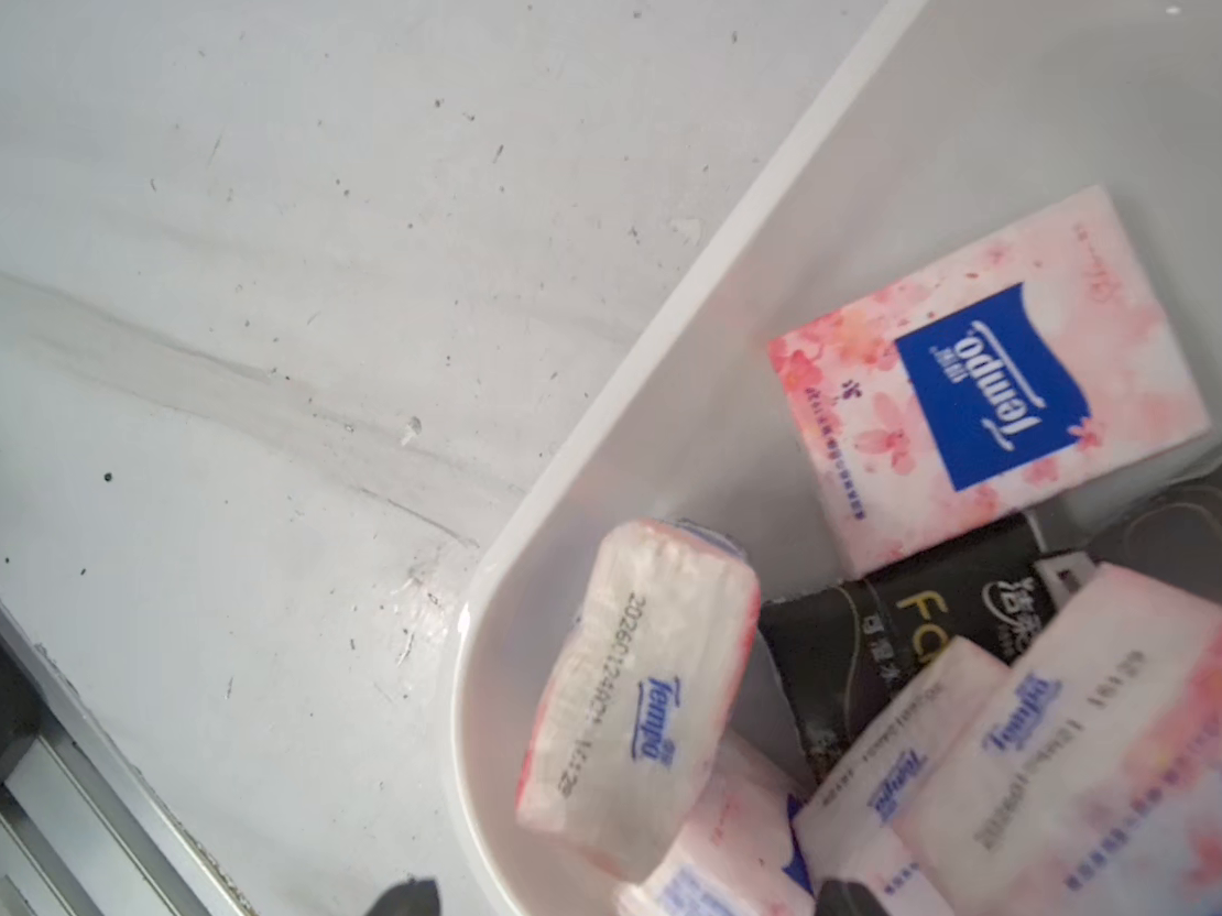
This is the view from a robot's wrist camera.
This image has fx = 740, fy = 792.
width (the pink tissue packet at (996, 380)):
51 millimeters
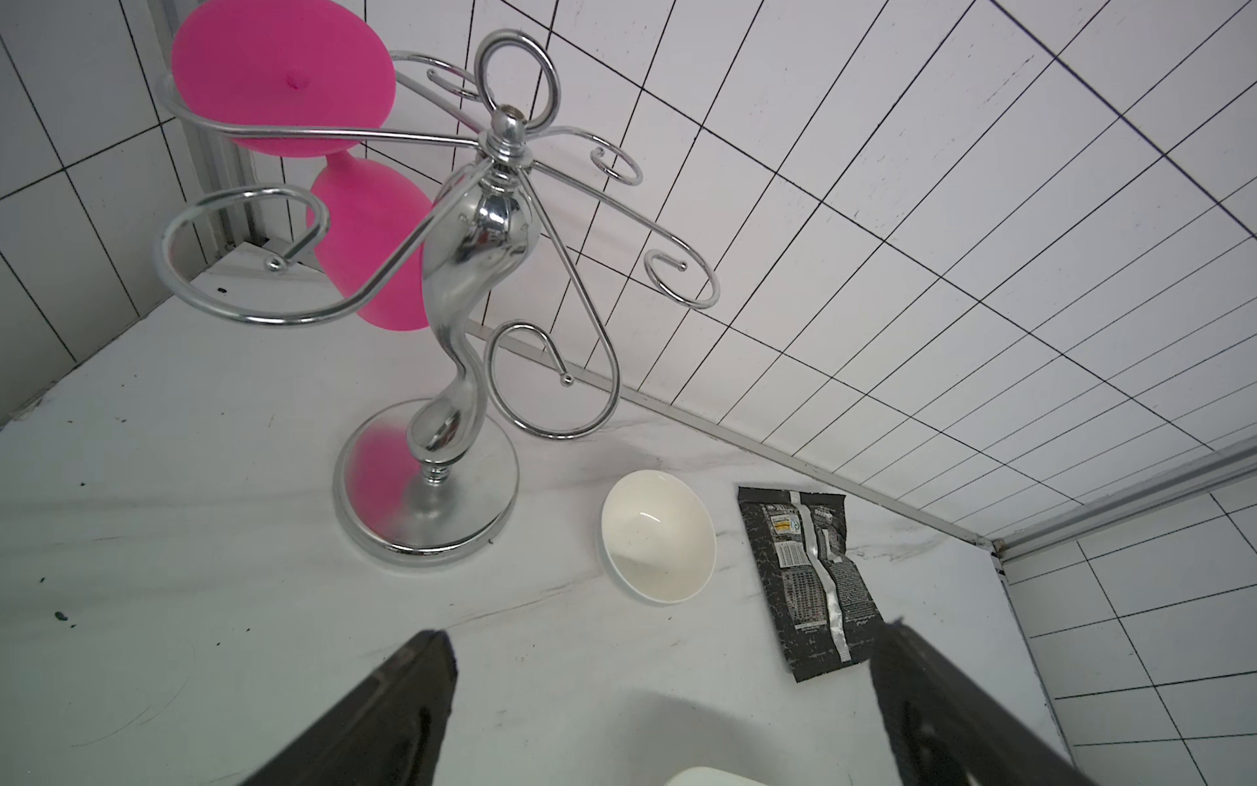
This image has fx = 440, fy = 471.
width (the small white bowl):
121 millimeters
